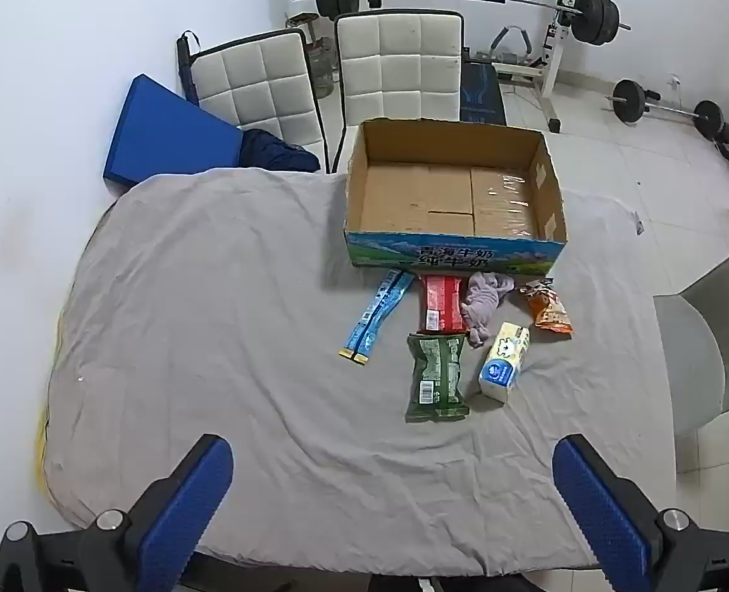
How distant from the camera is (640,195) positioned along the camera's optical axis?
1.539m

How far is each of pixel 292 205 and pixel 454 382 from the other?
17.59 inches

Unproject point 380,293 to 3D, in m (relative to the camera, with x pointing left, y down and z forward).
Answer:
(-0.024, -0.003, 0.602)

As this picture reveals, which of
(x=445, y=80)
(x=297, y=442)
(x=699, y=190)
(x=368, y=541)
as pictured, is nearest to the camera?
(x=368, y=541)

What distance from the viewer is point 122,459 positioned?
0.508m

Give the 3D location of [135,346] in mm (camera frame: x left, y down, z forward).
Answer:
(410, 84, 605)

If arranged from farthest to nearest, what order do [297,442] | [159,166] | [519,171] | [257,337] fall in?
[159,166]
[519,171]
[257,337]
[297,442]

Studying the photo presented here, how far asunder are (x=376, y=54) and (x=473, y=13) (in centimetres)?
113.5

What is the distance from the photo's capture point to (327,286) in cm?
63.9

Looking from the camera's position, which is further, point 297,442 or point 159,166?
point 159,166

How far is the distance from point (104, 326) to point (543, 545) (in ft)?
2.693

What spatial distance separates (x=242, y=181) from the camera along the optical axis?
30.30 inches

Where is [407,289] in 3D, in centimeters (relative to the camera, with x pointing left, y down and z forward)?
(-6.7, -1.0, 60.8)

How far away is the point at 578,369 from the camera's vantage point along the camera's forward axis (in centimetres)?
52.2

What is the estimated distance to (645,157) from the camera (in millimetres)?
1660

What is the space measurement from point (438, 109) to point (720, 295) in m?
1.065

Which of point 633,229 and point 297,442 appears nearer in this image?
point 297,442

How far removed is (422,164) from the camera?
2.414ft

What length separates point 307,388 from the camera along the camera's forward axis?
0.558 m

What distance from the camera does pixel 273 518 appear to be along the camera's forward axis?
1.509 feet

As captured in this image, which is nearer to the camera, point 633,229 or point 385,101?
point 633,229

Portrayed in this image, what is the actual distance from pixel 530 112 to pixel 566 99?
1.085 ft

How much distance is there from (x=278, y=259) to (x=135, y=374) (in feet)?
1.072
